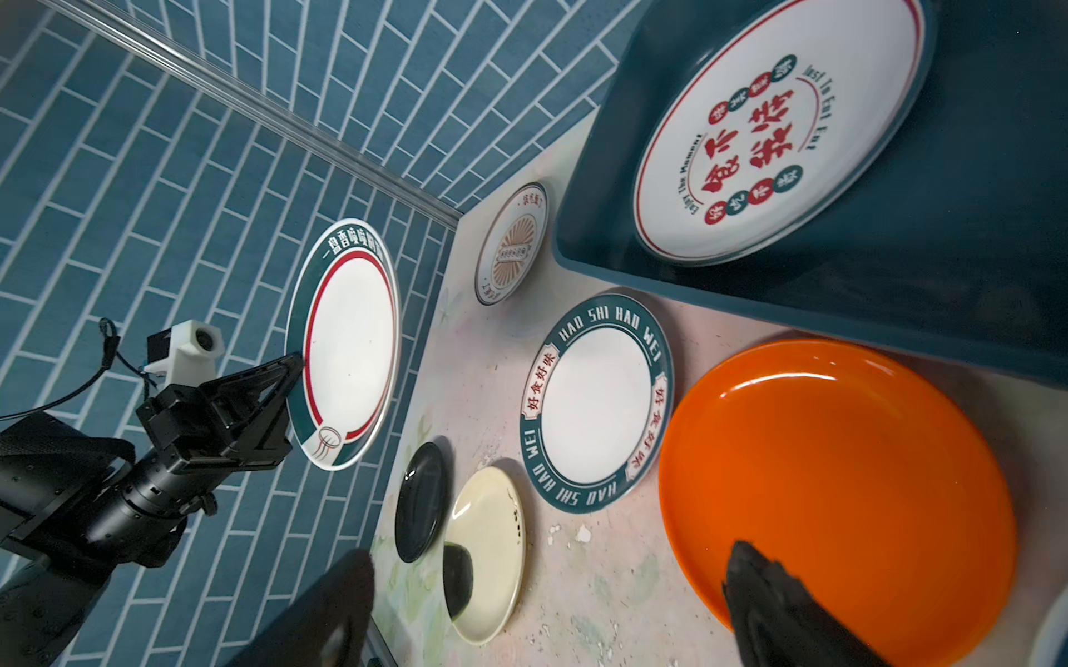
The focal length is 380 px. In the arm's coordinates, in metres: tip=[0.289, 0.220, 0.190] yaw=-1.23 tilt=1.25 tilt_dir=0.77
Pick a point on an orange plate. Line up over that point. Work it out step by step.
Orange plate: at (821, 457)
Spot straight below the gripper: (810, 582)
Offset right in the picture ~ 0.024 m
Offset up in the picture ~ 0.053 m
Picture right, in the arm's axes = (cos(yaw), sin(yaw)) = (cos(-1.23), sin(-1.23)) = (0.334, -0.942)
Picture up, in the arm's axes = (-sin(yaw), cos(yaw)) = (0.942, 0.334)
Move = offset right * picture right + offset up * picture up = 0.024 * (0.334, -0.942) + 0.053 * (0.942, 0.334) = (0.058, -0.005) m
Goal = tip + move = (0.289, 0.220) + (0.058, -0.005) = (0.347, 0.215) m
Length of the move = sqrt(0.058**2 + (-0.005)**2) = 0.058 m
Lined up to begin with (within 0.02 m)? 0.058 >= 0.02, so no
